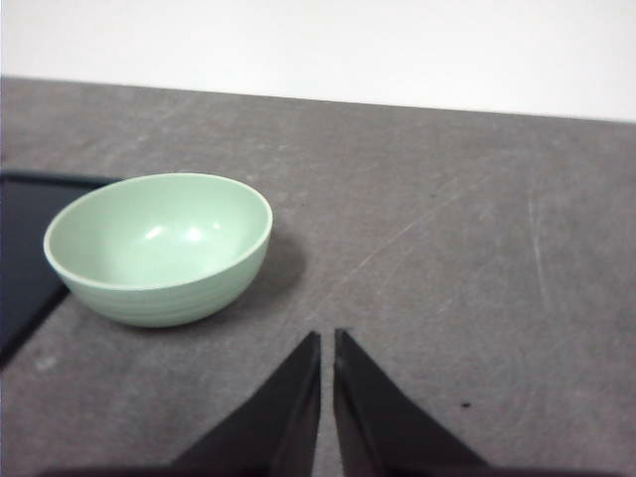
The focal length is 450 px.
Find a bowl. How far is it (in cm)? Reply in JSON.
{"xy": [155, 250], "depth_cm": 35.1}
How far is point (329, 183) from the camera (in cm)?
46.8
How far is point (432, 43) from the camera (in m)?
0.65
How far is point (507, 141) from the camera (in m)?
0.59
